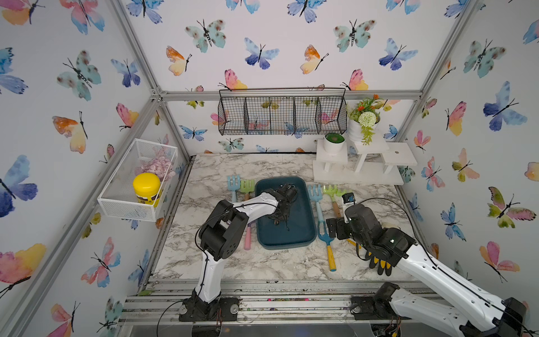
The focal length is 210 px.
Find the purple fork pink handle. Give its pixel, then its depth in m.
(247, 238), 0.912 m
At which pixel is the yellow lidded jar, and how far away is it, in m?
(147, 185), 0.638 m
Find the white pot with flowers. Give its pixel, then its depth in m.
(364, 115), 0.836 m
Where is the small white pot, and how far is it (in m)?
(333, 143), 0.963 m
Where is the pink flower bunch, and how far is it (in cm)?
(162, 167), 70.5 cm
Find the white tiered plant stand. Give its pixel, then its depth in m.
(374, 162), 1.221 m
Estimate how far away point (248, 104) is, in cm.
96.8
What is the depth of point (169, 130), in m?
1.07
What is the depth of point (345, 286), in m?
0.83
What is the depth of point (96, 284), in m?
0.66
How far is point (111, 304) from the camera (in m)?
0.71
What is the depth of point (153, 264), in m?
0.91
